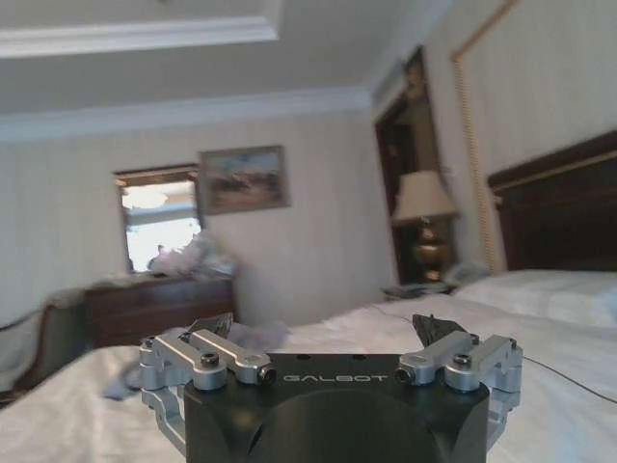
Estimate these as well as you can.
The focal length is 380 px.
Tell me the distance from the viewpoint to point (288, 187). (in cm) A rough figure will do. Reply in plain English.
The distance from the camera to point (288, 187) is 370 centimetres.
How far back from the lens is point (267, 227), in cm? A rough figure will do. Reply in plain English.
Looking through the camera, point (267, 227) is about 365 centimetres away.
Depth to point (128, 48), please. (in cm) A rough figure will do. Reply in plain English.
Point (128, 48) has a depth from the camera of 260 centimetres.
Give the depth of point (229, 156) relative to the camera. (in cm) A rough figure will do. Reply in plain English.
The camera is separated from point (229, 156) by 364 centimetres.
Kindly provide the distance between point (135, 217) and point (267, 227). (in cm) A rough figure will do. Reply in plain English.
Point (267, 227) lies at a distance from point (135, 217) of about 121 centimetres.
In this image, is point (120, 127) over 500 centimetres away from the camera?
nope
